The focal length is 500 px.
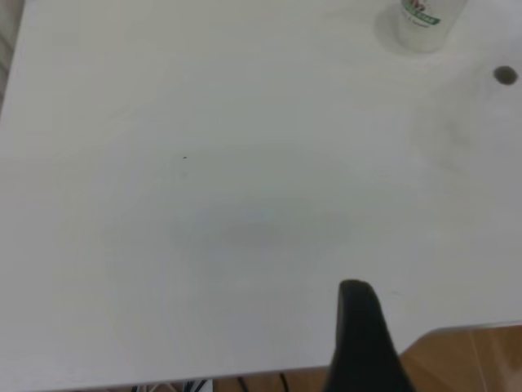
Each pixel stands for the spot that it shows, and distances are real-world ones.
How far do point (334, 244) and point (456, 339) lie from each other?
0.988m

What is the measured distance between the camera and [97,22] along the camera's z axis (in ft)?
2.086

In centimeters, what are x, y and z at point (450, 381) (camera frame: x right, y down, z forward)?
(46.9, 45.7, 128.8)

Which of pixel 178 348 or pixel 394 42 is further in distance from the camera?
pixel 394 42

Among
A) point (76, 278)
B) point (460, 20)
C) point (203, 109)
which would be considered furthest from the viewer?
point (460, 20)

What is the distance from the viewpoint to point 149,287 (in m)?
0.484

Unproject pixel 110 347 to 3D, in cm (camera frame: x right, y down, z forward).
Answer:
(-14.4, 13.4, 46.2)

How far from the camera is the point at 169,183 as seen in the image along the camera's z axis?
1.748 feet

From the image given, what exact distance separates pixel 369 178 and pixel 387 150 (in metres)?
0.042

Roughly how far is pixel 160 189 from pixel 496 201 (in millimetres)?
344

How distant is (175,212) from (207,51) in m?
0.215

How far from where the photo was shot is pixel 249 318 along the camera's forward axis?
46.8cm

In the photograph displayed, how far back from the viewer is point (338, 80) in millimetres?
582

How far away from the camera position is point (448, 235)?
495 millimetres

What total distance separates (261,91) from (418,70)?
0.604ft

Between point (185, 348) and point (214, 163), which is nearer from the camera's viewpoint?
point (185, 348)

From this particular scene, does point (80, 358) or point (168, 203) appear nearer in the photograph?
point (80, 358)

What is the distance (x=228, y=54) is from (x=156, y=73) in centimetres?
8.9

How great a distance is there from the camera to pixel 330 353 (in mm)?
452

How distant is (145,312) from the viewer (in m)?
0.474

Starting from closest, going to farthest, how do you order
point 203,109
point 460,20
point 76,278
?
1. point 76,278
2. point 203,109
3. point 460,20

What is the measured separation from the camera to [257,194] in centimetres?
52.3

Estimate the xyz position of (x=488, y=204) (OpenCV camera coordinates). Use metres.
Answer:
(0.223, 0.003, 0.508)
